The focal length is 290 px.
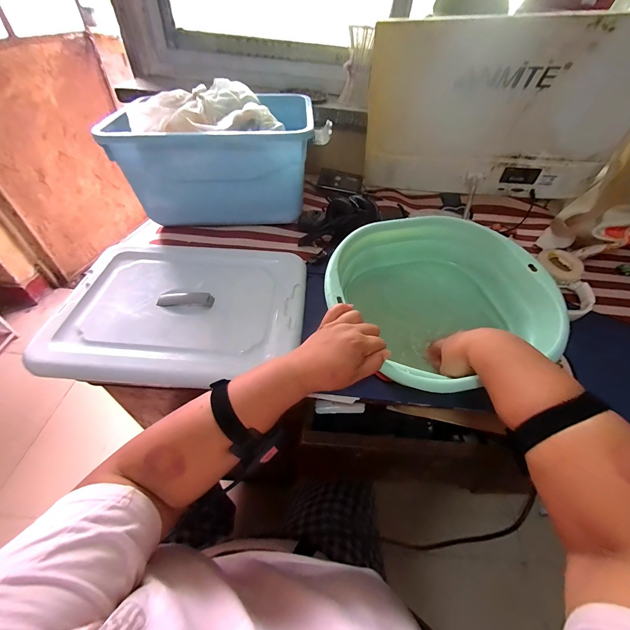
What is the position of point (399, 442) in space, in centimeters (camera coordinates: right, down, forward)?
(13.4, 20.1, 46.5)

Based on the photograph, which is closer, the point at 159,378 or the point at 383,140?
the point at 159,378

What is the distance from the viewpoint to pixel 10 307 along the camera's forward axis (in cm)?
132.6

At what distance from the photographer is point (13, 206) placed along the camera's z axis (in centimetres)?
130.2

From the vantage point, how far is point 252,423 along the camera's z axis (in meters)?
0.332

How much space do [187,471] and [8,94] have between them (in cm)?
178.3

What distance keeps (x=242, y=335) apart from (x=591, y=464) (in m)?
0.456

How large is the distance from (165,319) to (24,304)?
1364mm

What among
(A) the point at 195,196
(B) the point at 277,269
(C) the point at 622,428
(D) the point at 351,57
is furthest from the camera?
(D) the point at 351,57

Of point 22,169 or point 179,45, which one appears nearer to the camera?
point 179,45

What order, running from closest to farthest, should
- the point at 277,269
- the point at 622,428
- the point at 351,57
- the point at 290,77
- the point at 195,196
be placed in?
the point at 622,428
the point at 277,269
the point at 195,196
the point at 351,57
the point at 290,77

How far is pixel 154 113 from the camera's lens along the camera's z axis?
579 mm

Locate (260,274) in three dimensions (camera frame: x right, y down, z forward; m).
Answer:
(-0.110, -0.082, 0.592)

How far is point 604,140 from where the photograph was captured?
1.977 feet

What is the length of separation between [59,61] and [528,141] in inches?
76.77

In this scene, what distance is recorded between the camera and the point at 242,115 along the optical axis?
1.952ft

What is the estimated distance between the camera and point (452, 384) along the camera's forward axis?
1.217 feet

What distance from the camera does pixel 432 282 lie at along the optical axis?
0.564 metres

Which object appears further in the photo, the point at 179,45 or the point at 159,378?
the point at 179,45

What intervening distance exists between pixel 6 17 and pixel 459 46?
1.799 m

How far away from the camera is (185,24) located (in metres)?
0.847

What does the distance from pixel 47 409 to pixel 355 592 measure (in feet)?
4.797

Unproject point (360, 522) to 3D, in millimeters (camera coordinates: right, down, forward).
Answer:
(90, 410, 581)
